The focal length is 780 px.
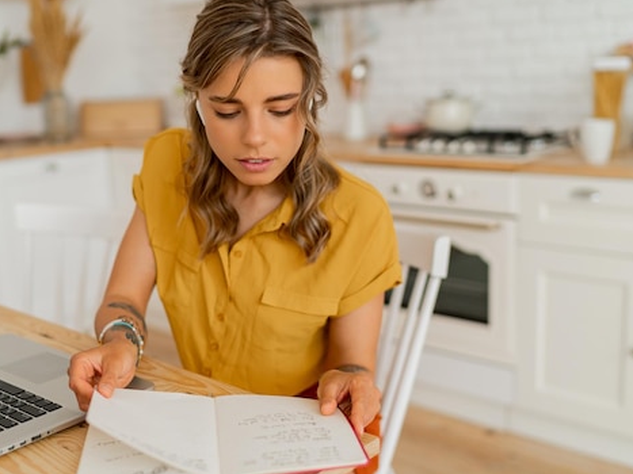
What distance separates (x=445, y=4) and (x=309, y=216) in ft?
7.07

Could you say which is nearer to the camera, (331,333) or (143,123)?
(331,333)

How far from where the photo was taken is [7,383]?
44.5 inches

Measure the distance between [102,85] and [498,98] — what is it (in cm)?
234

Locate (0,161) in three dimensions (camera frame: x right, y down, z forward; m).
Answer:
(-1.40, -0.33, 3.42)

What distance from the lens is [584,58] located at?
292 centimetres

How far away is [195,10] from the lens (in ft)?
13.1

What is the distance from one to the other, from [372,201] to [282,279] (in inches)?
8.4

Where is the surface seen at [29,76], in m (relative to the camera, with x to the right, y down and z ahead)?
(-1.51, -0.85, 4.06)

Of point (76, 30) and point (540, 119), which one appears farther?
point (76, 30)

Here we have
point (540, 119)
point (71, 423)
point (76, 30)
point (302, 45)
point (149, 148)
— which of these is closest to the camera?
point (71, 423)

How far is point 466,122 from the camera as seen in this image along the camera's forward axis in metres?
3.09

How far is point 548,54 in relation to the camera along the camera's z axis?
2992 mm

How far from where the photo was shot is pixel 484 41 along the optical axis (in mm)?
3137

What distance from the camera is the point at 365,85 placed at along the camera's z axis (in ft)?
11.6

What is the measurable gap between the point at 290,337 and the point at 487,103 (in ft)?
6.84

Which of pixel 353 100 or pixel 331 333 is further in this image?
pixel 353 100

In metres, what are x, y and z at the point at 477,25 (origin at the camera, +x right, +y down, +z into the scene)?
(0.64, -0.84, 3.14)

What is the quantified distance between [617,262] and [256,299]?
4.73ft

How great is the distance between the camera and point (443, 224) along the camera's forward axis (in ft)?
9.00

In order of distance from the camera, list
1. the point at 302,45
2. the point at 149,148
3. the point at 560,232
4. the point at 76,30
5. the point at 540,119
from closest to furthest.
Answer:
the point at 302,45 < the point at 149,148 < the point at 560,232 < the point at 540,119 < the point at 76,30

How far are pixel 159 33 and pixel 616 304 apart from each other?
9.41 ft

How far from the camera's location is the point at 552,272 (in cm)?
254
